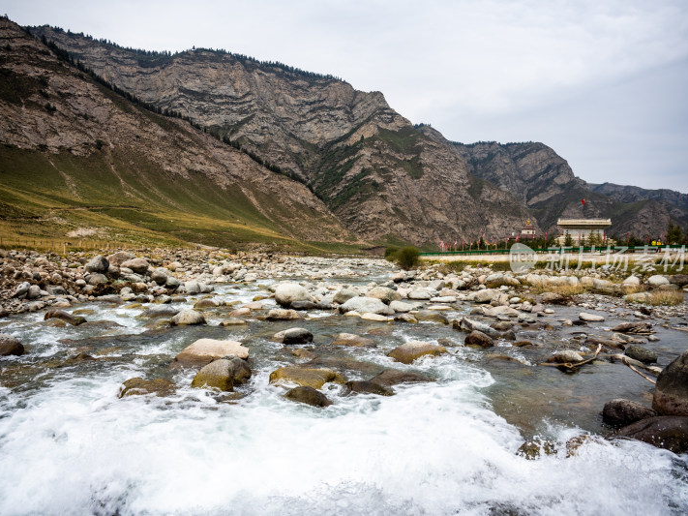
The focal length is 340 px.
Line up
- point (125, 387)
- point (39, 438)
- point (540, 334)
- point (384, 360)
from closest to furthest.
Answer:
point (39, 438) → point (125, 387) → point (384, 360) → point (540, 334)

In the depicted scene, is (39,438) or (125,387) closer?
(39,438)

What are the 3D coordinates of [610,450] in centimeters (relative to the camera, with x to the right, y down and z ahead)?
(465, 338, 611)

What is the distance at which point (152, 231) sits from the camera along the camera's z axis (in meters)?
78.1

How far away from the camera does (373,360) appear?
11.4 meters

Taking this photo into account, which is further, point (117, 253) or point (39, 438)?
point (117, 253)

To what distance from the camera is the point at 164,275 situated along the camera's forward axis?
26.0 meters

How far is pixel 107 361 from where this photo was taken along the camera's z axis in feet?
33.8

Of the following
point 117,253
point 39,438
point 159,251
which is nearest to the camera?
point 39,438

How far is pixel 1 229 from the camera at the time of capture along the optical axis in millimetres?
37851

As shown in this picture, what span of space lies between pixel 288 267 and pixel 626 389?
163 feet

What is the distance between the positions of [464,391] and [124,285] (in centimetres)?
2240

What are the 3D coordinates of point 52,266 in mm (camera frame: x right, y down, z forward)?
(-19042, 585, 22009)

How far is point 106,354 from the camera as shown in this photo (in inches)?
431

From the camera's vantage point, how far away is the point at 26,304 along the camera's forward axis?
644 inches

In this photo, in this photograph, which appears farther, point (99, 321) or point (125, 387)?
point (99, 321)

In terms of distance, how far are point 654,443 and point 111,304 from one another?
22.4m

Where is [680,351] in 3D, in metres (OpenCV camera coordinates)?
(10.98, 3.07, 11.44)

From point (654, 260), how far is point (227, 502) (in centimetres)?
3834

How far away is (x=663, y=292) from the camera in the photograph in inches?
822

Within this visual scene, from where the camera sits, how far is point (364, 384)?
902 centimetres

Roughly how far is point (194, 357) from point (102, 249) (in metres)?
36.2

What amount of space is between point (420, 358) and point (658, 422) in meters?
5.93
